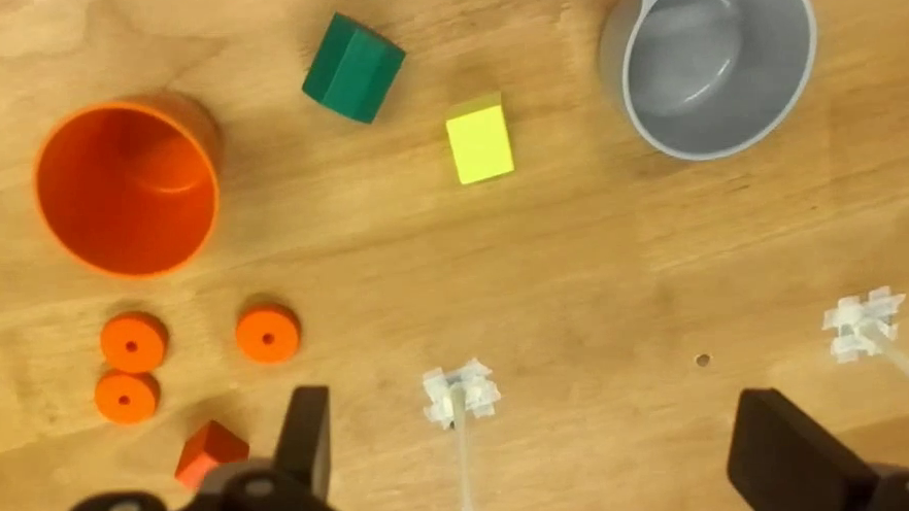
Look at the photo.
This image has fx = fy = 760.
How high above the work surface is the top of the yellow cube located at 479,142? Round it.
About 3 cm

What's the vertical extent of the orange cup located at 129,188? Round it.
About 8 cm

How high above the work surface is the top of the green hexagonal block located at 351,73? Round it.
About 4 cm

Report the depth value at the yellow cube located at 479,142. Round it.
About 37 cm

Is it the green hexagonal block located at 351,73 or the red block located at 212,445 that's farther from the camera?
The red block

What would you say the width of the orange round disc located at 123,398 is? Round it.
About 4 cm

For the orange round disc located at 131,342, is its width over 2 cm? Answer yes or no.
Yes

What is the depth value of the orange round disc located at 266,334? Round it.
About 44 cm

